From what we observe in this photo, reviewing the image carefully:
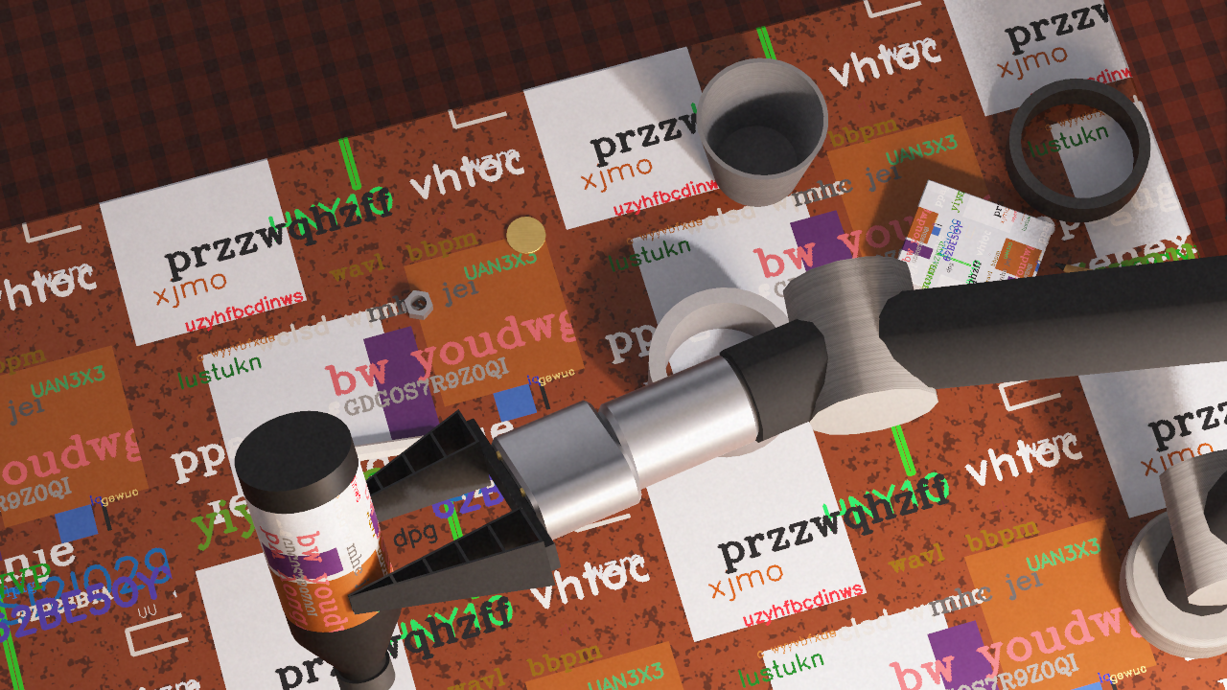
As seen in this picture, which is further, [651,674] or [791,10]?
[791,10]

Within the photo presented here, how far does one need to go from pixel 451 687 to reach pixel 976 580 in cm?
33.2

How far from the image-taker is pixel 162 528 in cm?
209.1

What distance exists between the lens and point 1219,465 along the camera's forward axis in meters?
1.93

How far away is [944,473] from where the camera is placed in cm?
210.6

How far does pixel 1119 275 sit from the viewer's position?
66.45 inches

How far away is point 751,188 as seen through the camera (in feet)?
6.94

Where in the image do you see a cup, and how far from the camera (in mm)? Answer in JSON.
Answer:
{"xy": [761, 128], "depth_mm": 2179}

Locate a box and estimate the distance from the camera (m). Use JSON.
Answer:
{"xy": [970, 240], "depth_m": 2.130}

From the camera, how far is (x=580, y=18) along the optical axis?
2.97m

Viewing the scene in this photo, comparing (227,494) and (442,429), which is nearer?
(442,429)

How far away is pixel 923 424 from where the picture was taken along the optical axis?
2.12 metres

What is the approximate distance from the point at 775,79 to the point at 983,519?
0.31m

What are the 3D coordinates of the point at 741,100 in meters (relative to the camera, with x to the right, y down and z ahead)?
(0.082, -0.157, 2.149)

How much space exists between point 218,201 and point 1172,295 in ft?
2.40

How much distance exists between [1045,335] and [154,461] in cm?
65.5

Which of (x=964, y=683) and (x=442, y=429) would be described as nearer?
(x=442, y=429)

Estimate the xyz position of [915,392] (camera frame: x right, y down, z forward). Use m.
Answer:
(0.157, 0.025, 1.740)

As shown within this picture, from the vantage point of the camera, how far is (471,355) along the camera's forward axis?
2.13 meters
